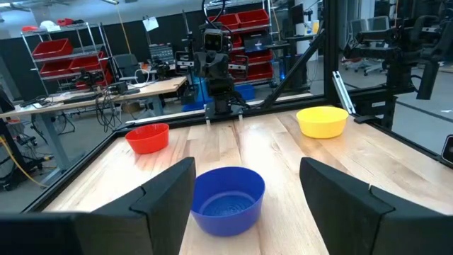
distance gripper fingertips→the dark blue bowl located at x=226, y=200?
The dark blue bowl located at x=226, y=200 sits 29 cm from the gripper's fingertips.

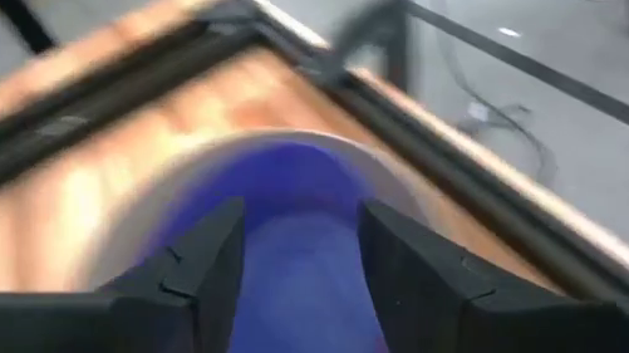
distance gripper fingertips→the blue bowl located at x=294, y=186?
The blue bowl located at x=294, y=186 sits 8 cm from the gripper's fingertips.

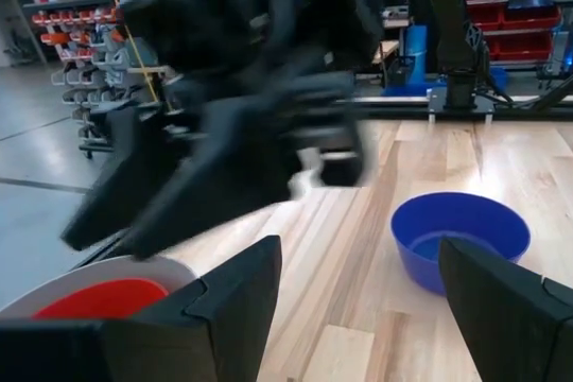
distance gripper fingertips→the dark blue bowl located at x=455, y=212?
The dark blue bowl located at x=455, y=212 sits 28 cm from the gripper's fingertips.

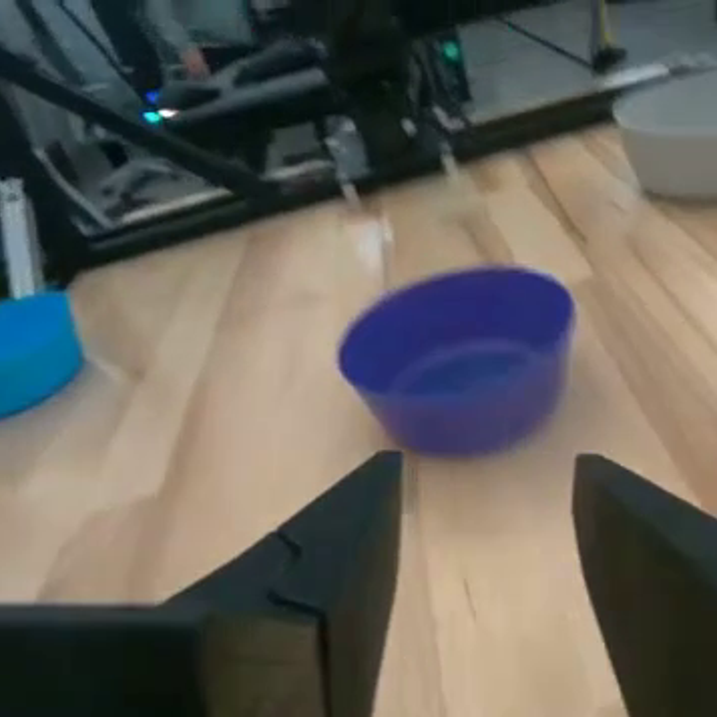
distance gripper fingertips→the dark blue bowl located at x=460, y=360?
The dark blue bowl located at x=460, y=360 sits 26 cm from the gripper's fingertips.

